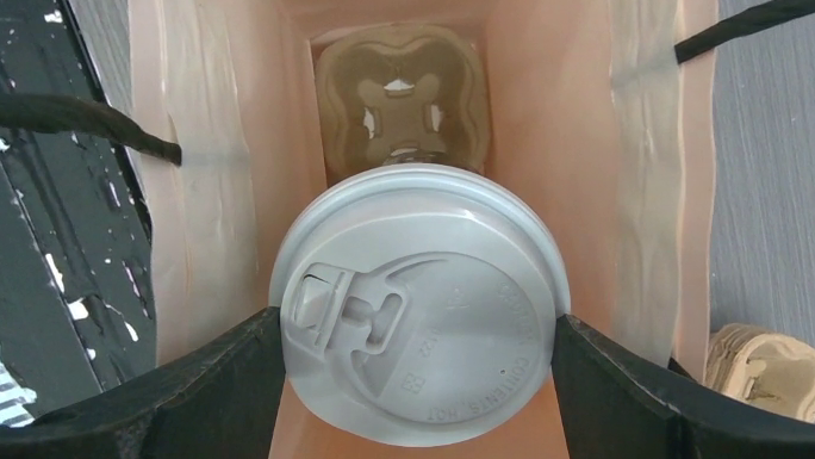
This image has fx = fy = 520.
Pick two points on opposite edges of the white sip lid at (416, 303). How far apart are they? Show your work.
True span ≈ 8.2 cm
Edges: (372, 439), (460, 171)
Span in pixels = √((460 - 372)² + (439 - 171)²) = 282 px
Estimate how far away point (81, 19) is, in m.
0.310
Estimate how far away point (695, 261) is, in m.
0.127
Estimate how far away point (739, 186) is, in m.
0.477
